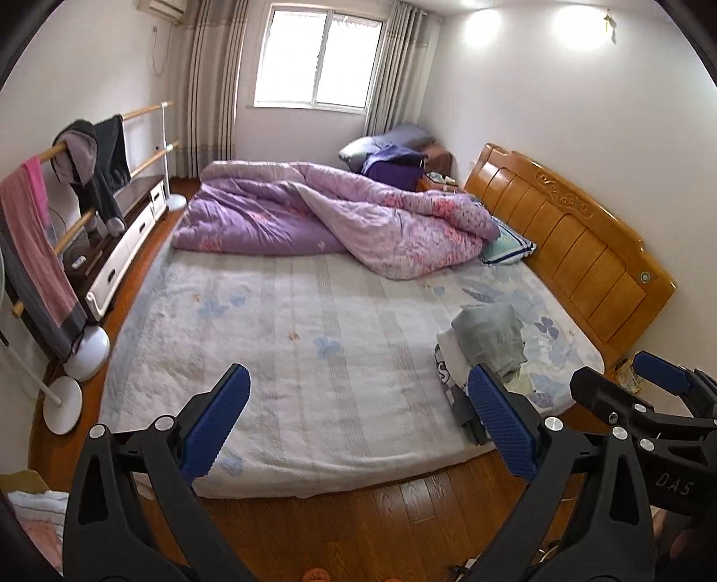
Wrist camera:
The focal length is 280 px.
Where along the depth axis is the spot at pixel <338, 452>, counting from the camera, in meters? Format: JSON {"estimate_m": 0.61}
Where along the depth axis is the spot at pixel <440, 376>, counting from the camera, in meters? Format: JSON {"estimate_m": 0.83}
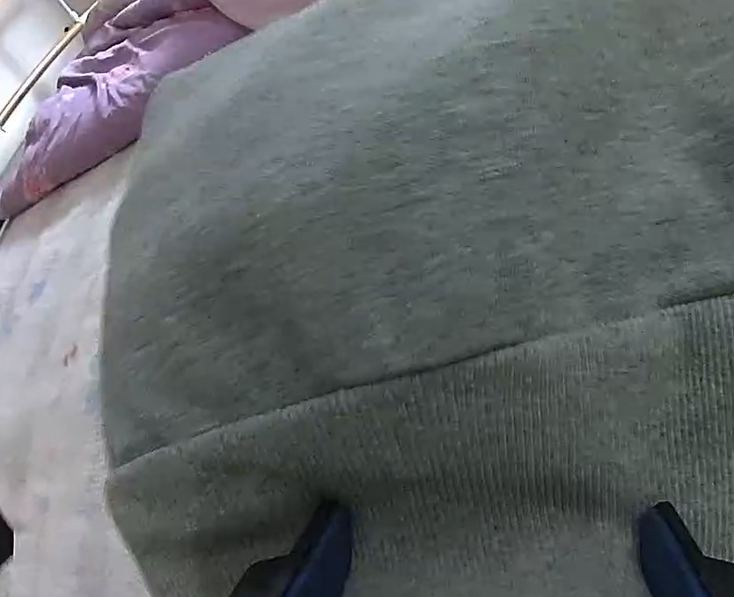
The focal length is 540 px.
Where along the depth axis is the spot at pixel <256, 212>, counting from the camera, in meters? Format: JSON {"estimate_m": 0.13}
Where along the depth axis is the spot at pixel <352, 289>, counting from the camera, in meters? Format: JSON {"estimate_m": 0.12}
